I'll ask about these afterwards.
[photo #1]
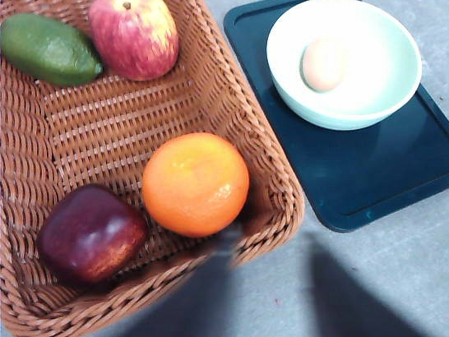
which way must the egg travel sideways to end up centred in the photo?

Left

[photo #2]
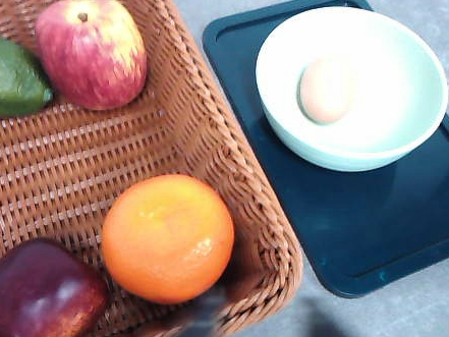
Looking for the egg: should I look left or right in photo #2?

Right

